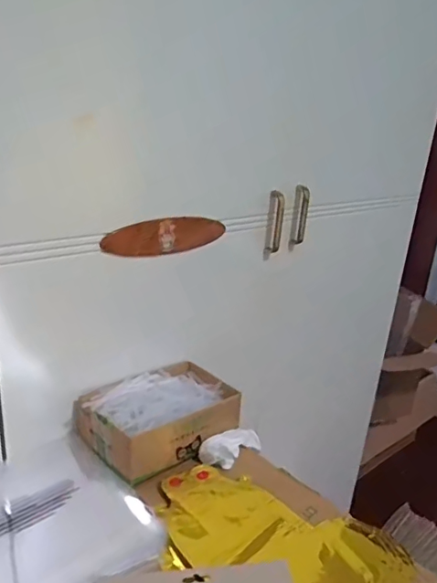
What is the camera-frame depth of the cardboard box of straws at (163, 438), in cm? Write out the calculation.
Edge pixels: (90, 449), (230, 385)
Actual size across the view ≈ 20.9 cm
Size in the image = √((230 - 90)² + (449 - 385)²) = 154 px
Focal length ≈ 520 px
Distance = focal length · actual size / size in the image = 520 · 20.9 / 154 = 70.6 cm
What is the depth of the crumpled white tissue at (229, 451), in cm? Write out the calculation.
Edge pixels: (200, 461), (257, 433)
Actual size across the view ≈ 8.7 cm
Size in the image = √((257 - 200)² + (461 - 433)²) = 64 px
Distance = focal length · actual size / size in the image = 520 · 8.7 / 64 = 70.7 cm
